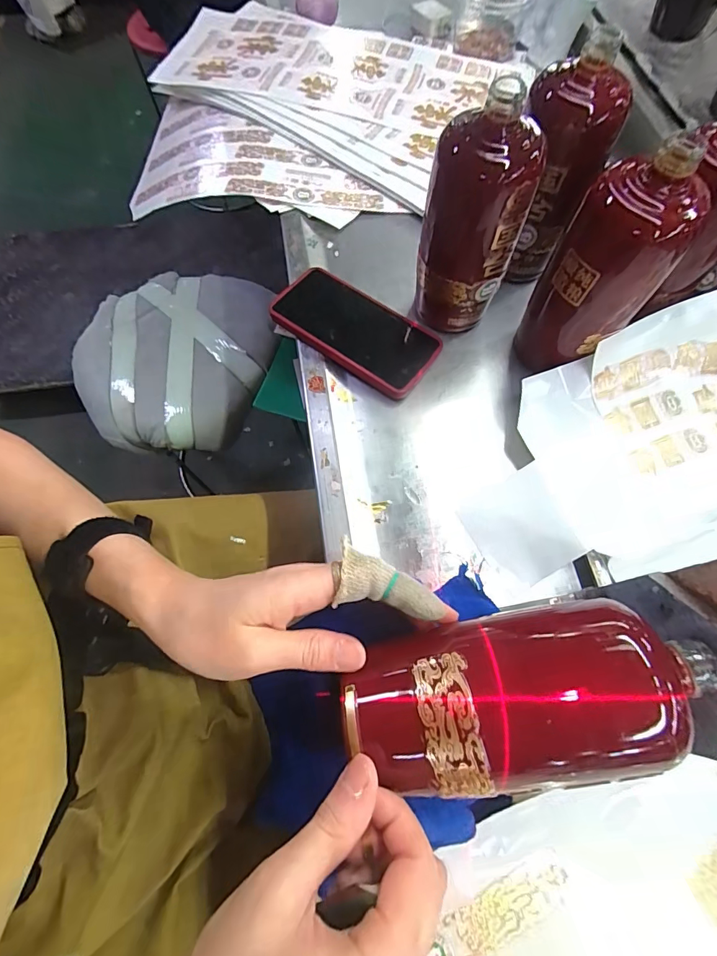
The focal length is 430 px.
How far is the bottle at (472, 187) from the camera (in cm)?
36.7
